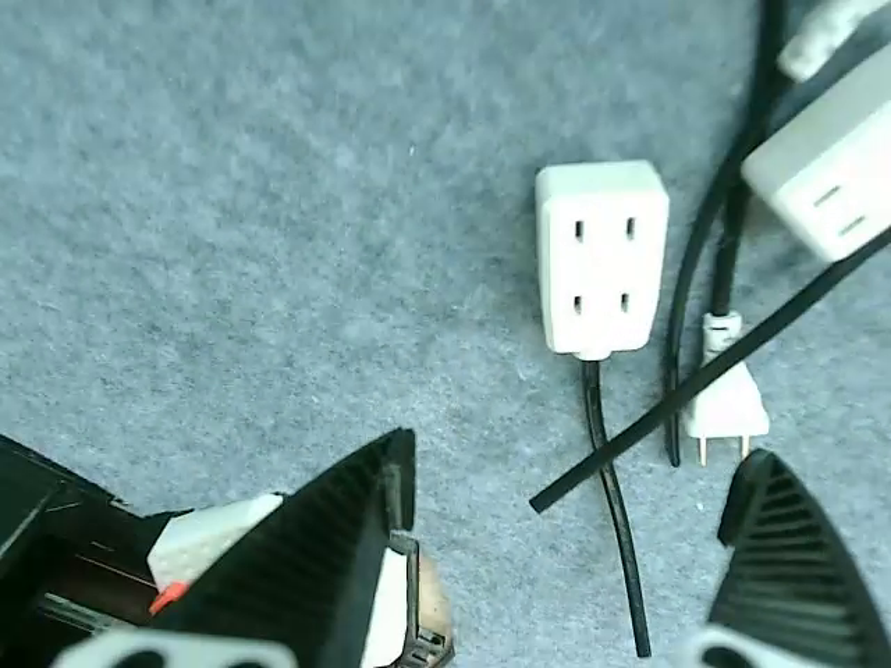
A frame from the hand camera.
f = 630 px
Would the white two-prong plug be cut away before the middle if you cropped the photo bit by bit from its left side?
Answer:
No
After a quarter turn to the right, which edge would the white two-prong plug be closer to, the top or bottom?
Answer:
Bottom
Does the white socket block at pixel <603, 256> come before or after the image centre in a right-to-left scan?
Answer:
Before
